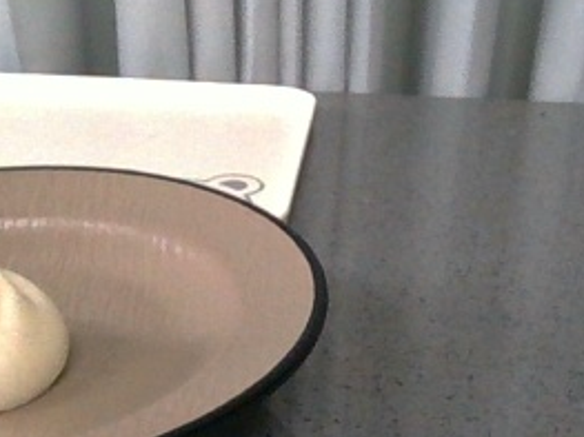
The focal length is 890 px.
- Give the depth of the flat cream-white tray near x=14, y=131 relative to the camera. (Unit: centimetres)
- 60.8 cm
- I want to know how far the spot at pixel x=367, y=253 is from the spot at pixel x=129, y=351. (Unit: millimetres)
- 169 mm
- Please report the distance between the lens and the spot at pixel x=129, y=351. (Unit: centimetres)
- 30.7 cm
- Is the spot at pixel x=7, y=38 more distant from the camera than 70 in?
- no
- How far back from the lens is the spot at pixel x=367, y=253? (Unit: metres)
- 0.444 m
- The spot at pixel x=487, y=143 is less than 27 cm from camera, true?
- no
